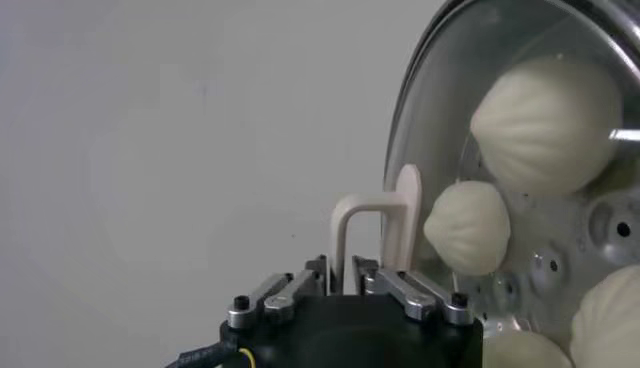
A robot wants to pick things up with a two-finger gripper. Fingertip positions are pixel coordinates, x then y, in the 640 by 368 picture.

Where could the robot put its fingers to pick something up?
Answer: [[512, 198], [537, 43]]

